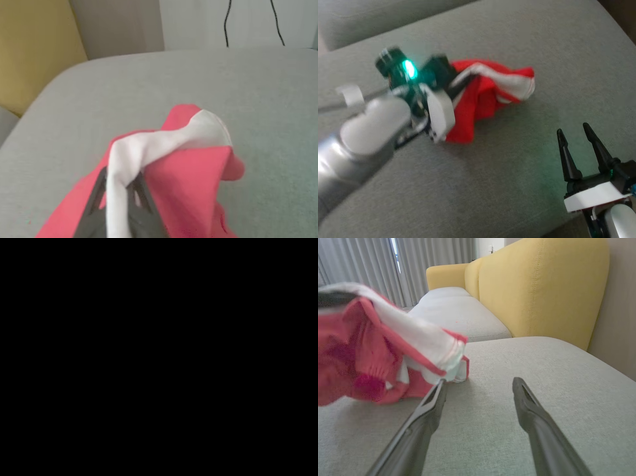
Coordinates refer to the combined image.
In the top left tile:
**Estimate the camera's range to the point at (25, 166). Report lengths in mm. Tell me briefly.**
The point at (25, 166) is at a depth of 350 millimeters.

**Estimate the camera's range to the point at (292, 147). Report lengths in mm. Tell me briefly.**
The point at (292, 147) sits 322 millimeters from the camera.

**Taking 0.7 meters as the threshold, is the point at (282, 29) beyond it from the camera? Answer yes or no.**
Yes

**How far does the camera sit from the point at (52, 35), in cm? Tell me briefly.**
The distance between the lens and the point at (52, 35) is 64.1 centimeters.

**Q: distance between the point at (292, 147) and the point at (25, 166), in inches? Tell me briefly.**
Measured in 3D, the distance from the point at (292, 147) to the point at (25, 166) is 13.2 inches.

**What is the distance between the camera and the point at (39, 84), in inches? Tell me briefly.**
Along the camera's viewing axis, the point at (39, 84) is 23.7 inches out.

